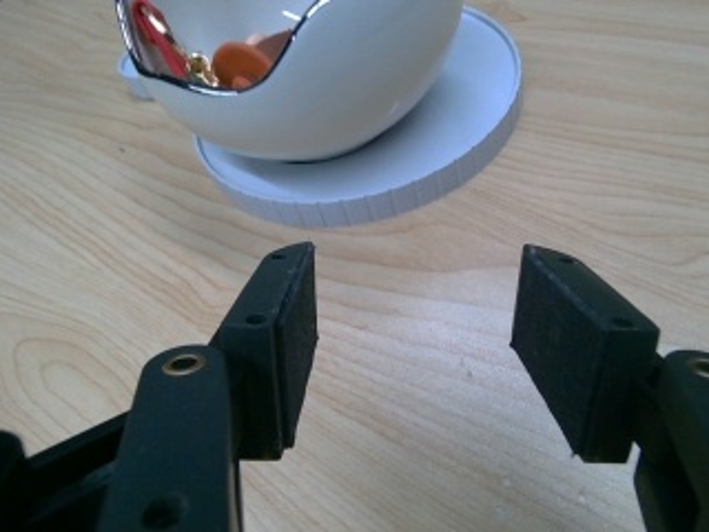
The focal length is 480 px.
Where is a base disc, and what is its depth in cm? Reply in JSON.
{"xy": [430, 142], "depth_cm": 20.7}
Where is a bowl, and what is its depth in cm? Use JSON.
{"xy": [320, 67], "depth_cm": 15.1}
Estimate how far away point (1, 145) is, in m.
0.307
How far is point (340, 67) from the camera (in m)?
0.153
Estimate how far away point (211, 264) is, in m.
0.209
